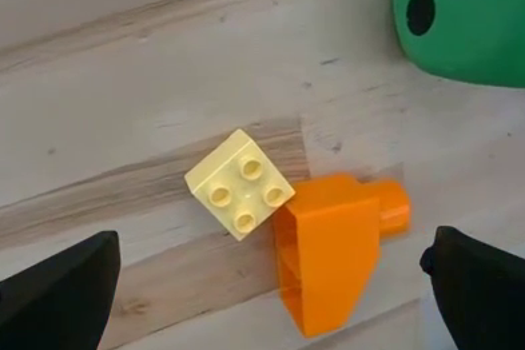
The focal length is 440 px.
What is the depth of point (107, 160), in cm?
17.4
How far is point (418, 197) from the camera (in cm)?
22.1
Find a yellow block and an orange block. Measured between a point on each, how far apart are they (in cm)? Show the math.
Yellow block: pixel (237, 183), depth ≈ 16.9 cm
Orange block: pixel (329, 247), depth ≈ 17.7 cm
Difference across the image ≈ 4.6 cm
Depth difference = 17.7 − 16.9 = 0.8 cm
Distance = √(difference across the image² + depth difference²) = √(4.6² + 0.8²) = 4.7 cm
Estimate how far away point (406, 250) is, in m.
0.23
